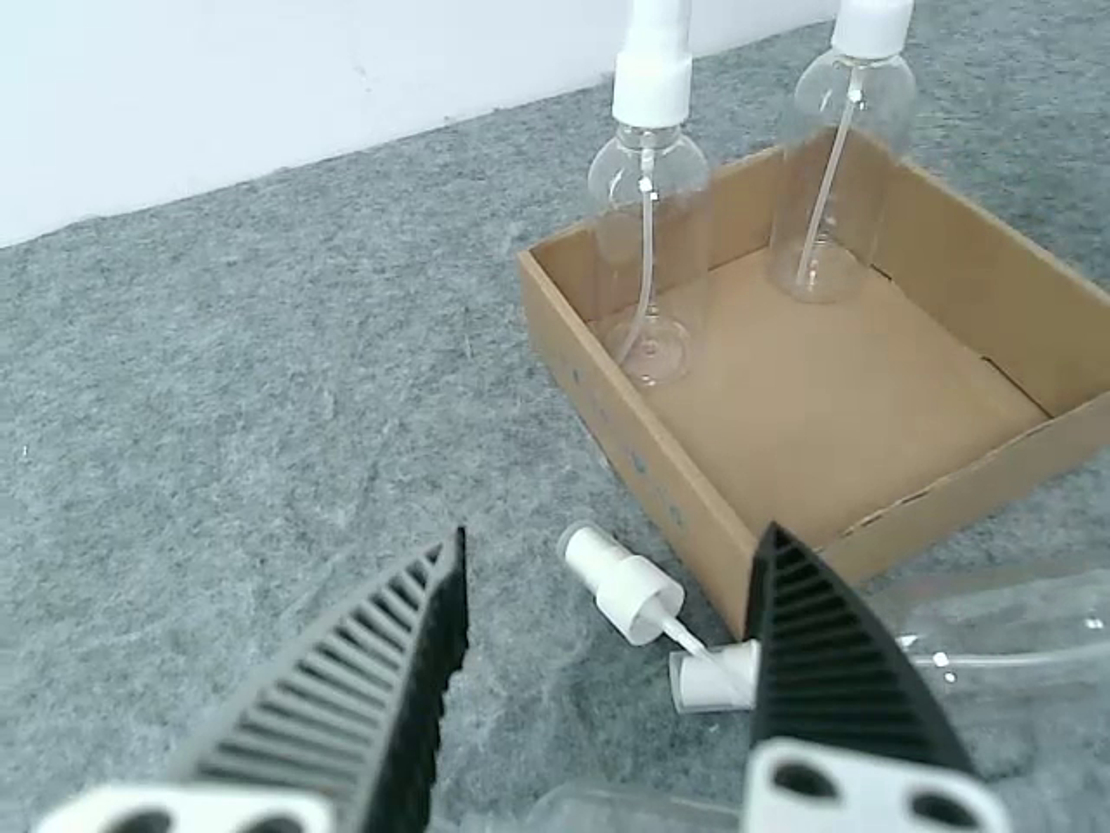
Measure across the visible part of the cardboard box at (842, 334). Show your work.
Actual size ~ 17.4 cm
Edge pixels: (611, 461), (1021, 238)
Apparent size = sqrt((1021 - 611)**2 + (461 - 238)**2) = 467 px
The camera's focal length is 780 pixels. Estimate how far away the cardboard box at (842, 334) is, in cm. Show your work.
Depth = focal length * actual size / apparent size = 780 * 17.4 / 467 = 29.1 cm
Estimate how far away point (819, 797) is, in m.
0.07
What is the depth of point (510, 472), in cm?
31.6
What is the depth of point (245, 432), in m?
0.35
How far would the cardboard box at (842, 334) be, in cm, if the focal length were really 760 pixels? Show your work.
Depth = focal length * actual size / apparent size = 760 * 17.4 / 467 = 28.3 cm
